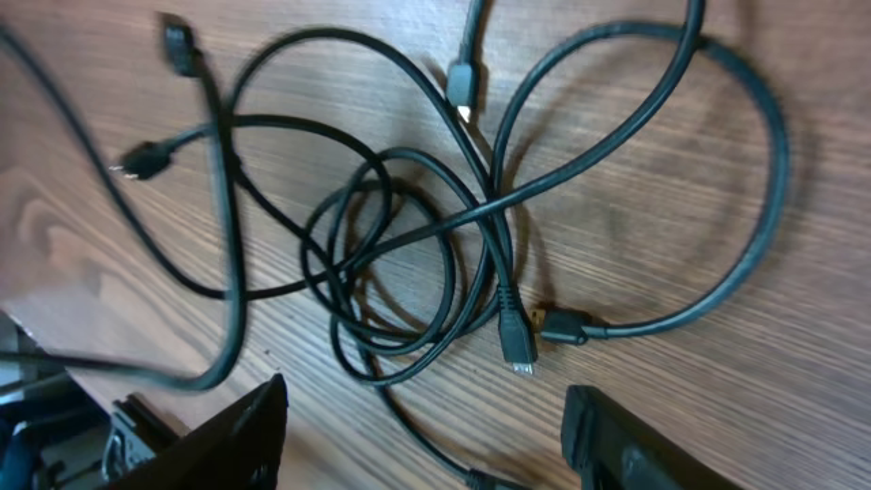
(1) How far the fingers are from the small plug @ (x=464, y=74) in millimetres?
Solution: Around 158 millimeters to the small plug @ (x=464, y=74).
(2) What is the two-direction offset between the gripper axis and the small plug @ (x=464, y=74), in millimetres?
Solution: The gripper should go 15 millimeters right and 58 millimeters up.
